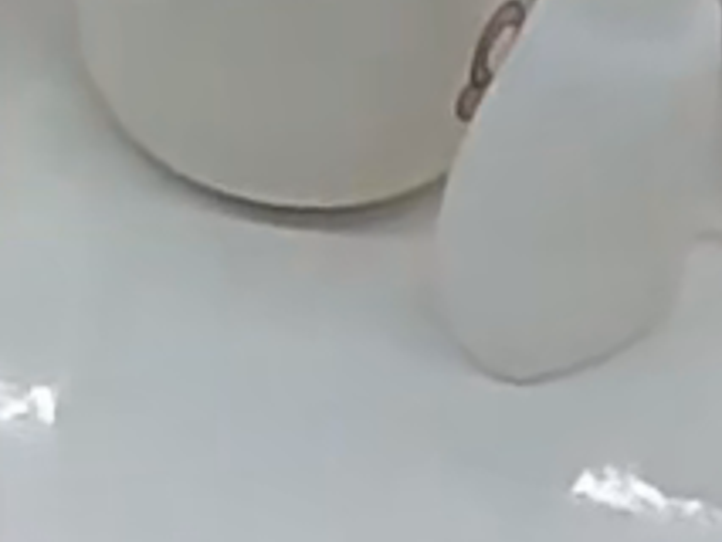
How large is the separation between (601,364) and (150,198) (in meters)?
0.080

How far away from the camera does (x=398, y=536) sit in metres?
0.327

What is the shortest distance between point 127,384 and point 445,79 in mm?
70

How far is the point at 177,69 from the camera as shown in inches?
13.93

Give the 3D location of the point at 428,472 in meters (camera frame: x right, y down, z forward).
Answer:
(0.010, 0.031, 0.335)

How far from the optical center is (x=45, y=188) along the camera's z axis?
1.190 ft

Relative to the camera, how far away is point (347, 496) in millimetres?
331

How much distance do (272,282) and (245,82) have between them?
1.31 inches

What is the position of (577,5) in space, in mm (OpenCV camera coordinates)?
(31, -38, 313)

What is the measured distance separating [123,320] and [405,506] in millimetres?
57

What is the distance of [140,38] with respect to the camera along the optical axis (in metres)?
0.354

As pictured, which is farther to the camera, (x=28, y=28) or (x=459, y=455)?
(x=28, y=28)

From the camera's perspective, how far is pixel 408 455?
33.7 centimetres

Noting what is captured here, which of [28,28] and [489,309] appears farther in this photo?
[28,28]

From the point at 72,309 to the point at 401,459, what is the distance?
59mm

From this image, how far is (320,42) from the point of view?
1.125 ft

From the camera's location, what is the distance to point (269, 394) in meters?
0.343

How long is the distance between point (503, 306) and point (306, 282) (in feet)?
0.114

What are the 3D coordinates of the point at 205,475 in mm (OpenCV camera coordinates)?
(-24, 31, 332)

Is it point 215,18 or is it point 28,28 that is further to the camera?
point 28,28

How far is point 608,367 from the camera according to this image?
1.150 ft
